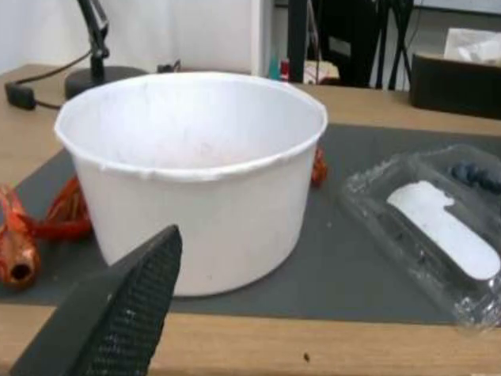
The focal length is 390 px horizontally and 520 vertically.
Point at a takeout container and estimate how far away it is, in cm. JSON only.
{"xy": [203, 152], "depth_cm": 44.5}
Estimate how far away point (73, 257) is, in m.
0.33
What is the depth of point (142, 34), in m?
0.81
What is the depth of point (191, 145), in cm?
44.0
